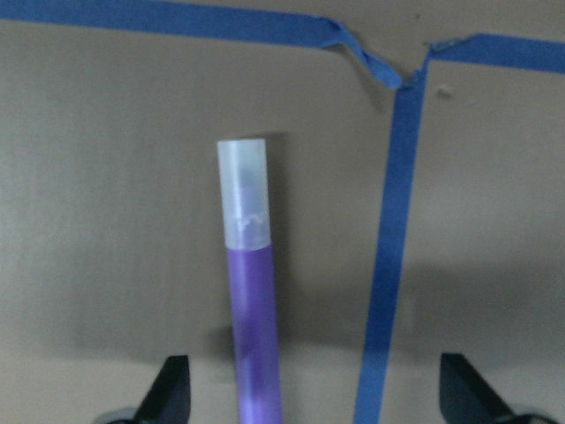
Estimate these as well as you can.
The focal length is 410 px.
To aim at the purple pen at (x=242, y=158), must I shift up or down in what my camera sees? up
side-to-side offset of the purple pen at (x=242, y=158) from fingertips
(in centimetres) 2.6 centimeters left
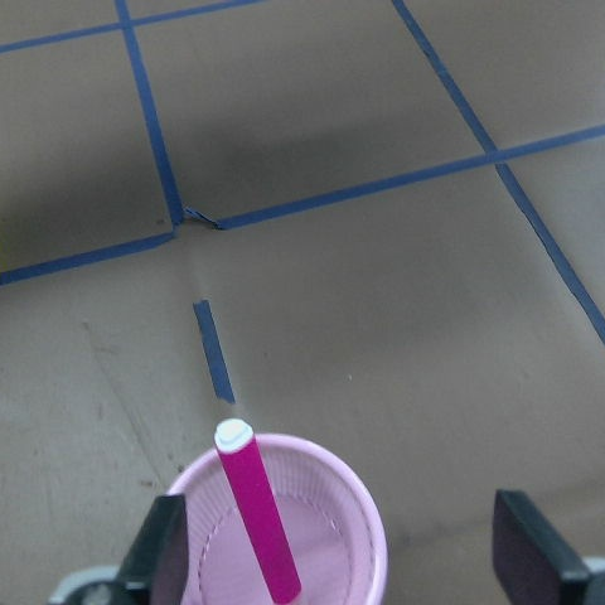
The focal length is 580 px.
side-to-side offset of the pink pen at (x=237, y=448) from fingertips
(in centimetres) 3.3 centimeters left
